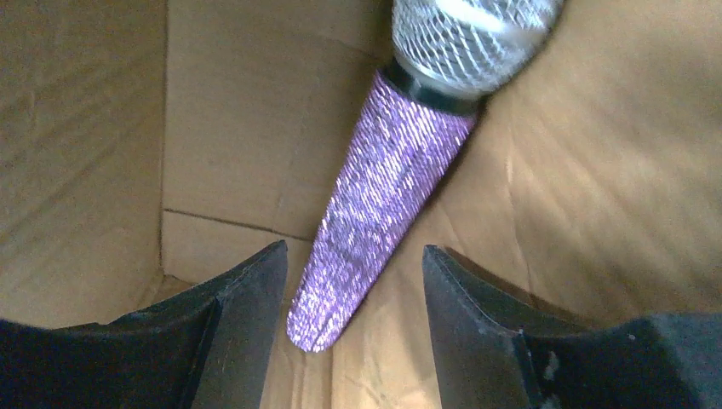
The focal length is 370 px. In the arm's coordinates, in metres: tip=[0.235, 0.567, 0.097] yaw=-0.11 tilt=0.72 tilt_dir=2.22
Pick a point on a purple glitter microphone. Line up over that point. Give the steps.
Purple glitter microphone: pixel (467, 42)
Going straight down, the gripper lands at: (372, 235)
Offset right in the image ≈ 0.039 m
Offset up in the image ≈ 0.076 m
Image right, in the arm's axes = (cos(yaw), sin(yaw)) = (cos(-0.11), sin(-0.11)) = (0.994, -0.110)
Image up, in the arm's axes = (-sin(yaw), cos(yaw)) = (0.110, 0.994)
Move = offset right * image right + offset up * image up = 0.039 * (0.994, -0.110) + 0.076 * (0.110, 0.994) = (0.047, 0.071) m
New position = tip + move = (0.235, 0.567) + (0.047, 0.071) = (0.282, 0.638) m
Length of the move = sqrt(0.047^2 + 0.071^2) = 0.085 m
Already lined up (within 0.02 m)? 0.085 >= 0.02, so no
